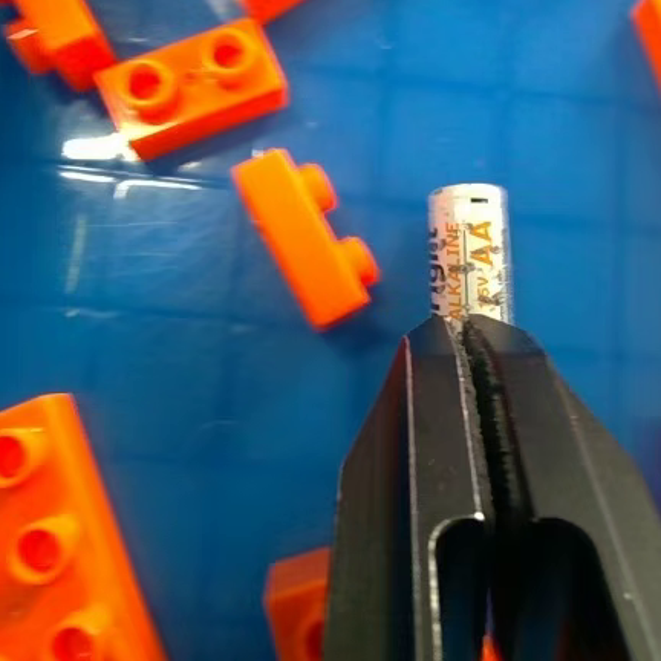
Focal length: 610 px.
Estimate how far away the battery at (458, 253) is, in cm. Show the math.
Real size ~ 1.3 cm
Opposite edges: (431, 255), (507, 252)
Size in pixels = sqrt((507 - 431)**2 + (255 - 252)**2) = 76 px
Depth = focal length * real size / size in pixels = 610 * 1.3 / 76 = 10.4 cm
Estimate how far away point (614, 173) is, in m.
0.127
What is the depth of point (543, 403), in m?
0.071
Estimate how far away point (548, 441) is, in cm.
6.6
